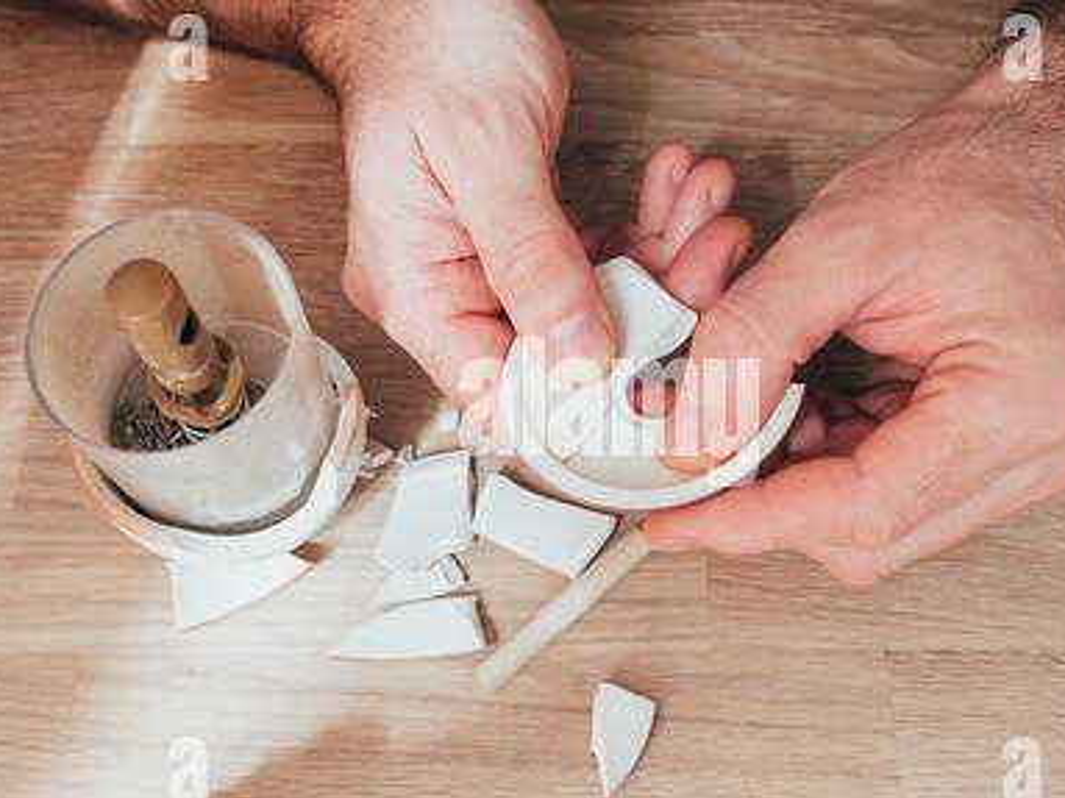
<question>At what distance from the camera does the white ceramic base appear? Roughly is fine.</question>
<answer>463 mm.</answer>
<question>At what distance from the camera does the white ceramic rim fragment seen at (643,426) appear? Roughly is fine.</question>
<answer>469 mm.</answer>
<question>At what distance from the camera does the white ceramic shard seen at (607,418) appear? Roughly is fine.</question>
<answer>469 mm.</answer>
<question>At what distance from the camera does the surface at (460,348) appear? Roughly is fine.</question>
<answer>481 mm.</answer>
